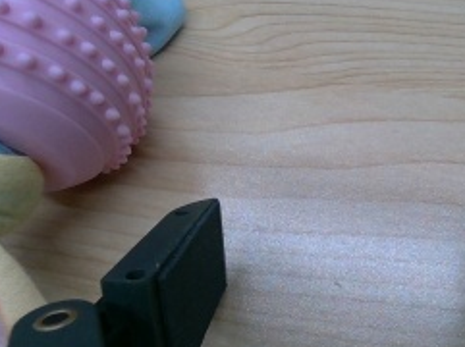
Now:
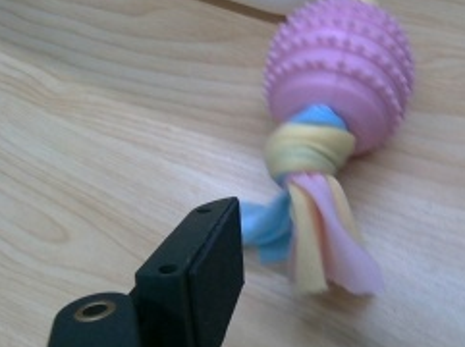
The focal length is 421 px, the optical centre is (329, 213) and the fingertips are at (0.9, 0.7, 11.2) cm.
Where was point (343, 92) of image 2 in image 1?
out of view
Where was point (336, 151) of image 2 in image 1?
out of view
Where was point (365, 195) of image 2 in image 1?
[121, 238]
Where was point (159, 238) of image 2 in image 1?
out of view
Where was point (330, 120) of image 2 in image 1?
out of view
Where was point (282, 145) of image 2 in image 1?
out of view
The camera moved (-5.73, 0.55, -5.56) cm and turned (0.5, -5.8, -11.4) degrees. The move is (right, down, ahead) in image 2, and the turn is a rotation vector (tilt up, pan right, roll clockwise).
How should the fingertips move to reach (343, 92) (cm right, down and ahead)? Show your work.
In image 1: out of view, so can't triangulate
Estimated depth ~ 13.5 cm
Right of the camera = (x - centre x) * depth / focal length = (343 - 329) * 13.5 / 421 = 0.4 cm
Down from the camera = (y - centre y) * depth / focal length = (92 - 213) * 13.5 / 421 = -3.9 cm
Offset = (right, down, depth) - fingertips = (0.4, -3.9, 13.5) - (0.9, 0.7, 11.2) = (-0.5, -4.6, 2.3) cm
Is that point where the fingertips would close? no
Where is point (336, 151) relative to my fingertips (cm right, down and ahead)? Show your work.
In image 1: out of view, so can't triangulate
Estimated depth ~ 14.0 cm
Right of the camera = (x - centre x) * depth / focal length = (336 - 329) * 14.0 / 421 = 0.2 cm
Down from the camera = (y - centre y) * depth / focal length = (151 - 213) * 14.0 / 421 = -2.1 cm
Offset = (right, down, depth) - fingertips = (0.2, -2.1, 14.0) - (0.9, 0.7, 11.2) = (-0.7, -2.8, 2.8) cm
Is that point where the fingertips would close? no
